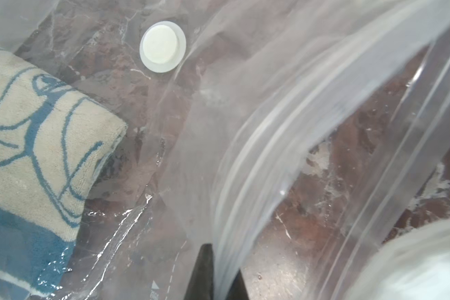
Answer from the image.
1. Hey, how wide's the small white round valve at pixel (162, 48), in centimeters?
Best guess: 5.4 cm.
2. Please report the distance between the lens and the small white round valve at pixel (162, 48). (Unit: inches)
10.7 in.
